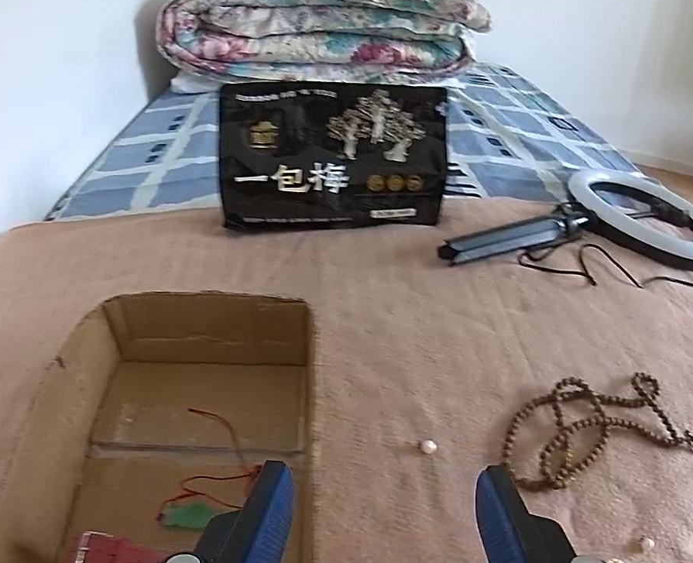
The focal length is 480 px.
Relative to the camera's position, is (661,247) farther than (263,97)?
Yes

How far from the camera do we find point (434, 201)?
501 millimetres

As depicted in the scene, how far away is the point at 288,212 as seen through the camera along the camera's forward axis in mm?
479

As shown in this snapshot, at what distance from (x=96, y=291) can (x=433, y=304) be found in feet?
1.038

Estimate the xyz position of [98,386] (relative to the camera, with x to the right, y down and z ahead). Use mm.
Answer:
(-182, 70, 309)

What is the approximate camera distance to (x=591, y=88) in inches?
59.88

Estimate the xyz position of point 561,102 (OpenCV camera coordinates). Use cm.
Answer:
(77.3, -69.1, 156.1)

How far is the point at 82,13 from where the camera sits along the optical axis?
2.054 feet

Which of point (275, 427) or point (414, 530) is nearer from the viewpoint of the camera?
point (414, 530)

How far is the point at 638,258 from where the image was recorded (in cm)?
49.7

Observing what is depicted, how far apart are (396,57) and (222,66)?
38.9cm

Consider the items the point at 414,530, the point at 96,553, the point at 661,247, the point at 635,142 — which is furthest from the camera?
the point at 635,142

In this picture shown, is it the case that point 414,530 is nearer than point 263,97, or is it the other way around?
point 414,530

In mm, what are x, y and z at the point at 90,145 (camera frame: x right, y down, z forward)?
(-448, -253, 733)

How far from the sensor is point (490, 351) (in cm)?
36.8

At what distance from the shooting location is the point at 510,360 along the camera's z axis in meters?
0.361

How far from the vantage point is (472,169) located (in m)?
0.681

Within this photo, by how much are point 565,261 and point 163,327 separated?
0.403 meters

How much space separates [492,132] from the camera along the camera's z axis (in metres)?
0.846

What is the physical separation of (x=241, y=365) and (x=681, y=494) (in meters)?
0.341

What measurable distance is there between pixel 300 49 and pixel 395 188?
0.667 m

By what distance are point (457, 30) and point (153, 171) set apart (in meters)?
0.735

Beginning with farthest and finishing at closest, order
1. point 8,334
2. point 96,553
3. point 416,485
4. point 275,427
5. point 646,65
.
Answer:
point 646,65, point 8,334, point 275,427, point 416,485, point 96,553
